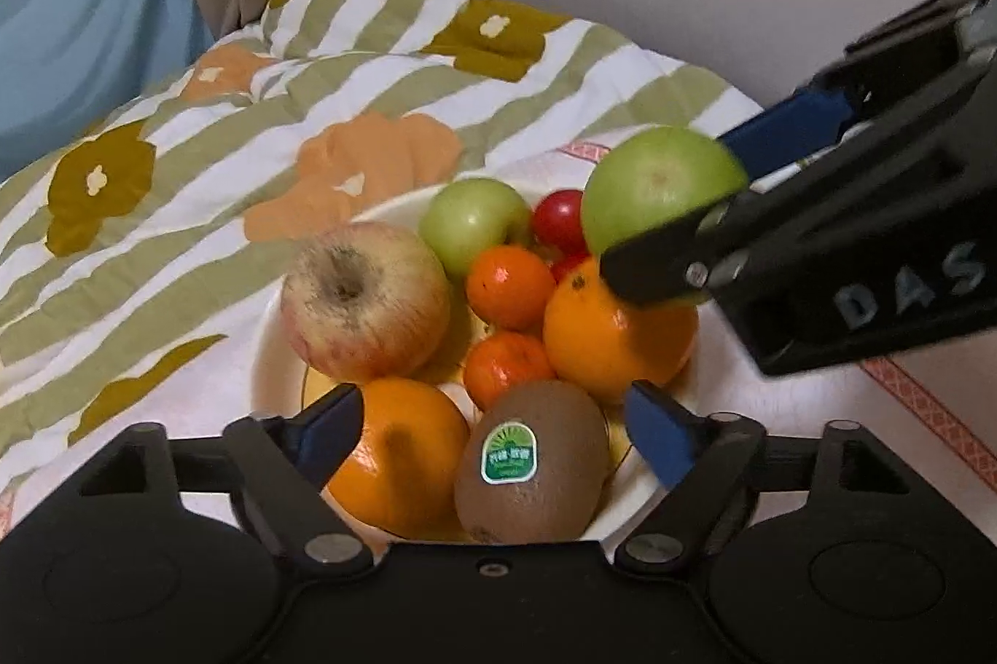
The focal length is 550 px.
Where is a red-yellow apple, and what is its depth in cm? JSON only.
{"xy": [366, 299], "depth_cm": 21.0}
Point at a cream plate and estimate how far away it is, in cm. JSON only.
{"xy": [271, 346], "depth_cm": 24.3}
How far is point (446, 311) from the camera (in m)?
0.23
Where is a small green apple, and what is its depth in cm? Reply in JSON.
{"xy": [475, 223], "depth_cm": 24.6}
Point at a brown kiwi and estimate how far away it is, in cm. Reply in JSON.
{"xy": [531, 463], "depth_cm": 15.9}
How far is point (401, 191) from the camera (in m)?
0.62
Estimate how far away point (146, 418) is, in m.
0.26
